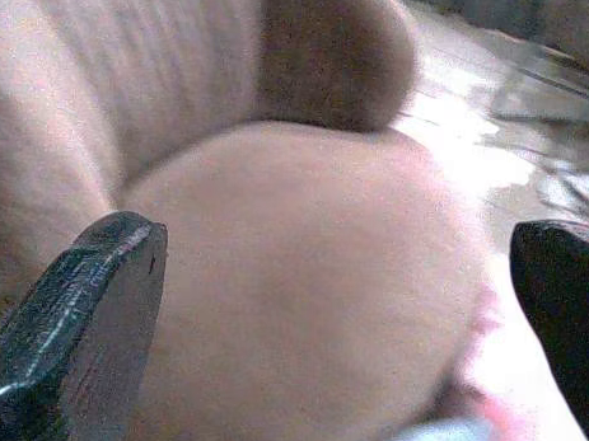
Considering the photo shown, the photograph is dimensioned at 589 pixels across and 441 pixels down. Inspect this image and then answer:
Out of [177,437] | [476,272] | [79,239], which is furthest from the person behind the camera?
[476,272]

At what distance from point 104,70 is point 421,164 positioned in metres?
0.505

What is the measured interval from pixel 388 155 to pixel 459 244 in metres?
0.209

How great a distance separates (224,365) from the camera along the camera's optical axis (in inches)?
20.06

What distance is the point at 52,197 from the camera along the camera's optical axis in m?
0.398

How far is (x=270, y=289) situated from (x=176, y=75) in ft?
1.116

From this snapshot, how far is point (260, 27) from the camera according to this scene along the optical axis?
80.4cm

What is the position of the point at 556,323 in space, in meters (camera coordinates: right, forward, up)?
(0.045, 0.089, -0.018)

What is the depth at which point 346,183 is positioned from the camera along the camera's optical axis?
73.1cm

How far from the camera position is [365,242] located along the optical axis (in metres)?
0.636

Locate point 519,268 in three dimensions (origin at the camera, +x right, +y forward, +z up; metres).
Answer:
(0.045, 0.103, -0.010)

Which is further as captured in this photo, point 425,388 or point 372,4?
point 372,4

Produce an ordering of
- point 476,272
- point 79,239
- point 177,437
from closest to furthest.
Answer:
point 79,239
point 177,437
point 476,272

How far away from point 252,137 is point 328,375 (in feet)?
1.380

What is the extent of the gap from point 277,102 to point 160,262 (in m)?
0.802

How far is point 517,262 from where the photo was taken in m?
0.105

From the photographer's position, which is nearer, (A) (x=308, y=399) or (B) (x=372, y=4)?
(A) (x=308, y=399)

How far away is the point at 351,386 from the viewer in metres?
0.537

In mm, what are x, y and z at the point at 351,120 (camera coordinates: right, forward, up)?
(99, 887, 175)

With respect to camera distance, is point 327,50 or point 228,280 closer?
point 228,280

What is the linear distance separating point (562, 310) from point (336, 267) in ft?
1.687

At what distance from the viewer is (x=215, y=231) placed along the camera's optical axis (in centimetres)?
61.7

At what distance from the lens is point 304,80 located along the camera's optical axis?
2.827 ft
